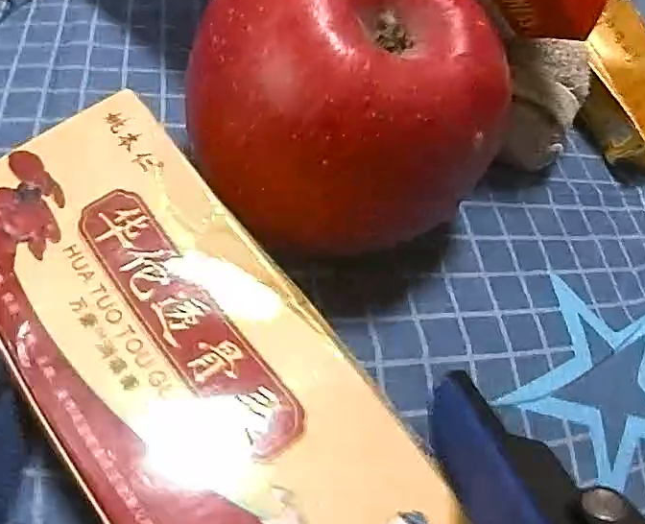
Query: Would the long yellow-and-red carton near (x=226, y=429) be more than 0.04 m from the camera in this shot?
A. Yes
B. No
Result: A
Query: The red apple near (x=346, y=98) vs pixel (x=421, y=259): is the first one nearer the camera?
A. Yes
B. No
Result: A
Query: Give me the depth of pixel (x=267, y=264).
A. 0.224 m
B. 0.107 m
C. 0.052 m
D. 0.466 m
Result: B
Query: Estimate how far from the lens pixel (x=115, y=100) is.
A. 0.510 m
B. 0.119 m
C. 0.247 m
Result: B
